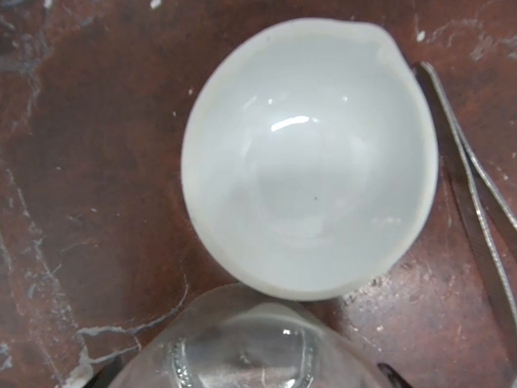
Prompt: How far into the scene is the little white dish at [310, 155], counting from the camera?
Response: About 8.3 centimetres

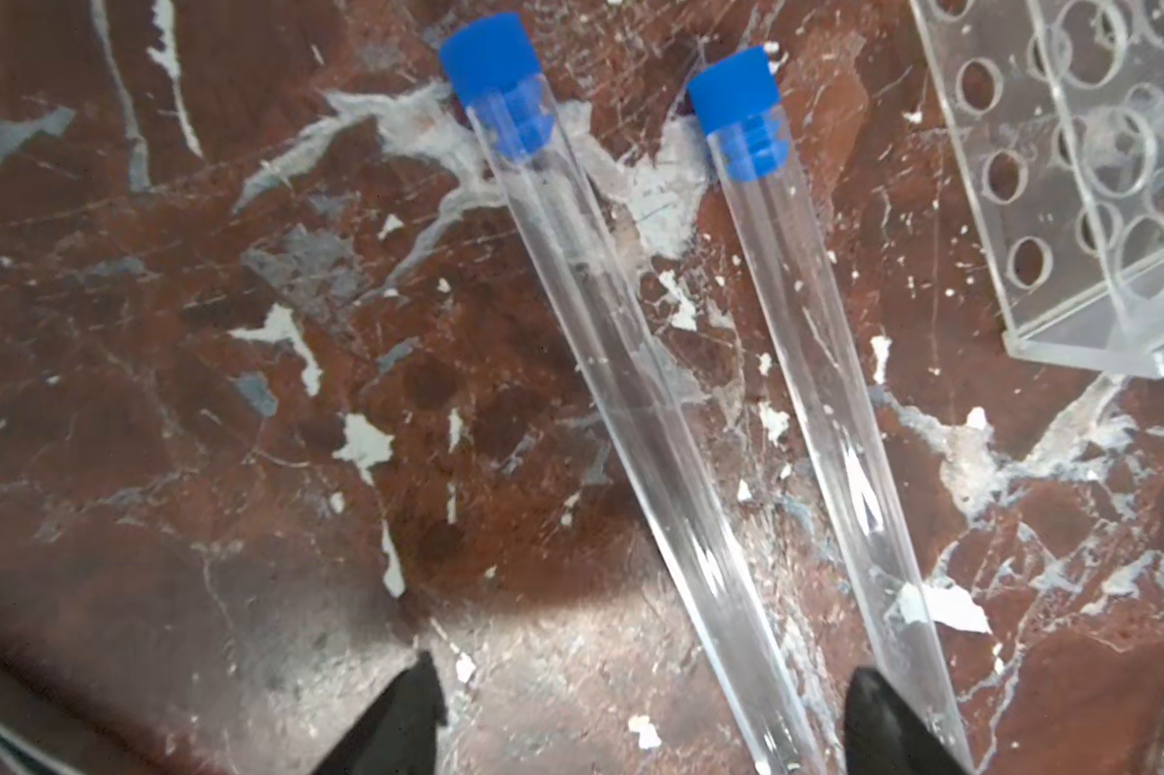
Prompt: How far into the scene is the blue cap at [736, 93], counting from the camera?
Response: About 12.0 centimetres

